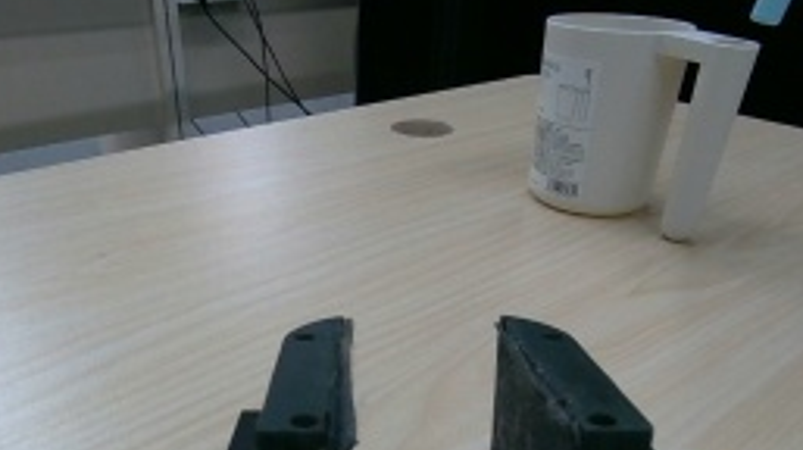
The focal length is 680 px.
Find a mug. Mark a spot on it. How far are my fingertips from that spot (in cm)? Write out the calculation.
Where the fingertips would meet: at (426, 369), depth ~ 11.4 cm
Mug: at (598, 117), depth ~ 34.9 cm
Ahead = object depth - fingertip depth = 34.9 - 11.4 = 23.5 cm
Right of the fingertips ~ 10.9 cm
Down from the fingertips ~ -11.5 cm
Total distance = sqrt(ahead**2 + right**2 + down**2) = sqrt(23.5**2 + 10.9**2 + (-11.5)**2) = 28.3 cm
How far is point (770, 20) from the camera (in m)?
0.29
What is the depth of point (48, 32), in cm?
145.8
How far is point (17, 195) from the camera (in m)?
0.40
